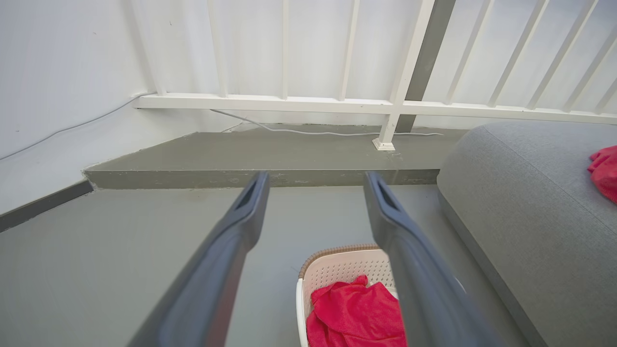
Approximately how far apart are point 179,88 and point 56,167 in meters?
0.418

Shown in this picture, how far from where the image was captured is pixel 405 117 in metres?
1.053

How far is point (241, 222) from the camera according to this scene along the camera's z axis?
8.2 centimetres

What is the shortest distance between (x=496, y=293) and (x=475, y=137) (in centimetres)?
39.4

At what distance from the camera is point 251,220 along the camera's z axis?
0.086m

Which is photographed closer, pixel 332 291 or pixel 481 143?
pixel 332 291

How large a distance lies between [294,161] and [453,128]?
2.760 feet

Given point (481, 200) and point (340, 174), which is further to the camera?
point (340, 174)

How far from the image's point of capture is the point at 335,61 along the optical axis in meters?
0.950

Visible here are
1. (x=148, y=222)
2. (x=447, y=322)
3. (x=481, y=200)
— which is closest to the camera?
(x=447, y=322)

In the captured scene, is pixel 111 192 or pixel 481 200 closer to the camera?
pixel 481 200

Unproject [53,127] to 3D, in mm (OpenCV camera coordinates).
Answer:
(-670, -100, 582)

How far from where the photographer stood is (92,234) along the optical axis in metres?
0.610

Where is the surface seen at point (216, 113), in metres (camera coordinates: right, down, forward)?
(-0.357, -0.206, 0.914)

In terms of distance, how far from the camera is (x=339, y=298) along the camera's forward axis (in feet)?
1.572

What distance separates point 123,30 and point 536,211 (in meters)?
1.045

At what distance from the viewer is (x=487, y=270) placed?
540 millimetres

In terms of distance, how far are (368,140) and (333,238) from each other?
1.528 ft

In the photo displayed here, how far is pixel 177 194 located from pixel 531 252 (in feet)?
2.978

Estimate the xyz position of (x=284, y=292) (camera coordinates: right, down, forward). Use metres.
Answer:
(-0.054, 0.296, 0.540)

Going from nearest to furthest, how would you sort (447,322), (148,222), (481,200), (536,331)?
(447,322), (536,331), (481,200), (148,222)

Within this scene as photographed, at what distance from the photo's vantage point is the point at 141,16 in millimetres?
606

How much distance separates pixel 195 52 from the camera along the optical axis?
0.790m
